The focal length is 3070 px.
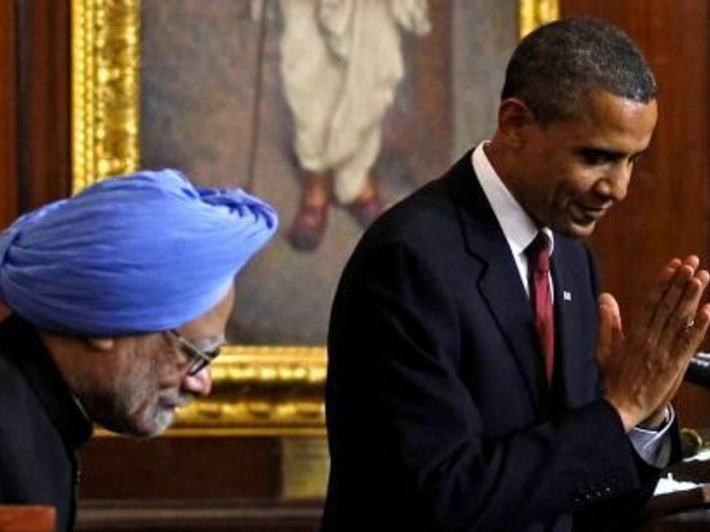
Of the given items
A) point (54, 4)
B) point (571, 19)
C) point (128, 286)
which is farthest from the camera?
point (54, 4)

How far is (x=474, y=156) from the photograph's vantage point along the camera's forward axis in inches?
198

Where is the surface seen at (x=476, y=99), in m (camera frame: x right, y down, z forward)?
(0.33, -0.45, 8.29)

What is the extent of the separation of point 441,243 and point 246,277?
3110 millimetres

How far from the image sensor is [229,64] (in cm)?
786

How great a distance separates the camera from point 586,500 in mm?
4809

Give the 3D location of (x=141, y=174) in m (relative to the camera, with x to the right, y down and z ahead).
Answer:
(-0.28, -0.12, 4.04)

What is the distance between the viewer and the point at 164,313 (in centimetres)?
405

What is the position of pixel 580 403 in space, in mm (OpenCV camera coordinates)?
(364, 222, 4963)

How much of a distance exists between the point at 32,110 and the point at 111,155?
225 millimetres

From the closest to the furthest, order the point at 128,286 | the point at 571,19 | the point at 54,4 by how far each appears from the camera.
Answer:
the point at 128,286 → the point at 571,19 → the point at 54,4

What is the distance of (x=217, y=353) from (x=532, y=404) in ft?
2.65

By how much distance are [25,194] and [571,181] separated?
2.97m

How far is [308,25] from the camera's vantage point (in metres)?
7.94

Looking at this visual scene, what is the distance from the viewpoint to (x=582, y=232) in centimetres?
491

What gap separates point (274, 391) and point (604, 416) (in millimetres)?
3206

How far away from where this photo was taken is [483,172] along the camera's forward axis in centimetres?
498

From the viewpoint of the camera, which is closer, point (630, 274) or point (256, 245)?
point (256, 245)

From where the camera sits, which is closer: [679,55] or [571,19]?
[571,19]

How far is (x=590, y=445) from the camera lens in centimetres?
474

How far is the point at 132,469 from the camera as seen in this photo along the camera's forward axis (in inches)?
306

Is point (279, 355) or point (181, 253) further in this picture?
point (279, 355)

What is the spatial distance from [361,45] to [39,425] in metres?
4.16
